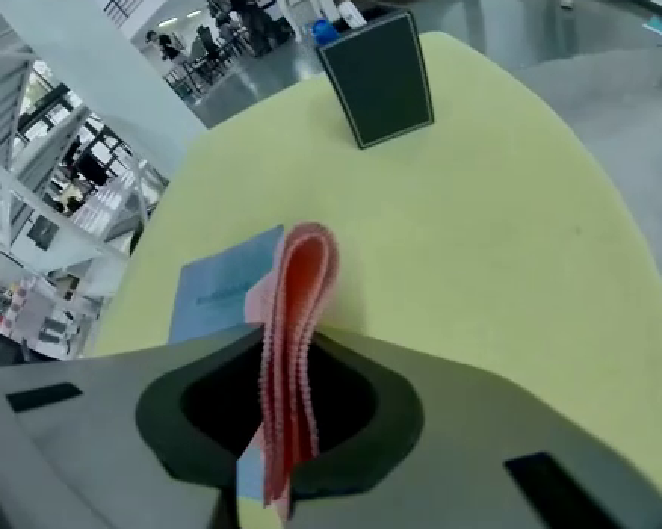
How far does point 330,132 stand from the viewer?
0.26 metres

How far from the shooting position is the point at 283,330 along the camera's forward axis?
94 millimetres

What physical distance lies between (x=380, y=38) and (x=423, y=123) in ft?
0.31

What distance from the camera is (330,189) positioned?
21.9cm

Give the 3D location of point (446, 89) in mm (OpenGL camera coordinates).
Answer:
(144, 190, -210)

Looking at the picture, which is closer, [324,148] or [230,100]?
[324,148]

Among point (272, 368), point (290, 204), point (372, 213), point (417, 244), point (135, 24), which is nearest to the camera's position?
point (272, 368)

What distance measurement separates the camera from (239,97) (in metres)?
1.82

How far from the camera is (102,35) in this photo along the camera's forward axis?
0.986 feet

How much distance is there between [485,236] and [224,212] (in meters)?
0.28

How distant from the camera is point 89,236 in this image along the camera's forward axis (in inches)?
21.83

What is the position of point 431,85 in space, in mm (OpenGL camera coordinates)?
(133, 207, -222)

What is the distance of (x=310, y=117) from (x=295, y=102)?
0.267ft

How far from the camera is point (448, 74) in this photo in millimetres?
218

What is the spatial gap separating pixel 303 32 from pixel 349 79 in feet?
10.22

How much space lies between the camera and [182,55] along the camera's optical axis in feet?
7.36

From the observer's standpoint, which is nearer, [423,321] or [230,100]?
[423,321]
